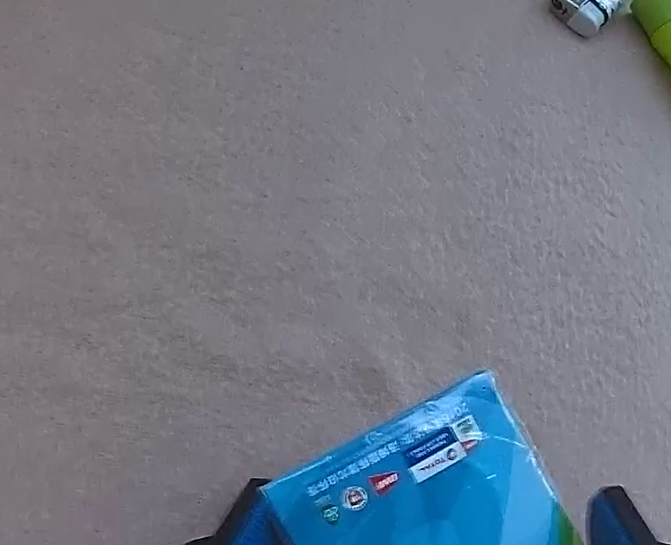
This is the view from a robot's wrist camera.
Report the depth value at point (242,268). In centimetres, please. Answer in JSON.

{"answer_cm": 13.8}

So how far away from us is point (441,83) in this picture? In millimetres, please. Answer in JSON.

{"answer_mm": 169}

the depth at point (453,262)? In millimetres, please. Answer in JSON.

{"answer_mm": 148}

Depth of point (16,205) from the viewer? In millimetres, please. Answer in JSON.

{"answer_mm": 134}

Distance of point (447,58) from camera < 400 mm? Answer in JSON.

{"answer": true}

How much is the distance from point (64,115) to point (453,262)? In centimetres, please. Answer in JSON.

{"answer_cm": 12.4}

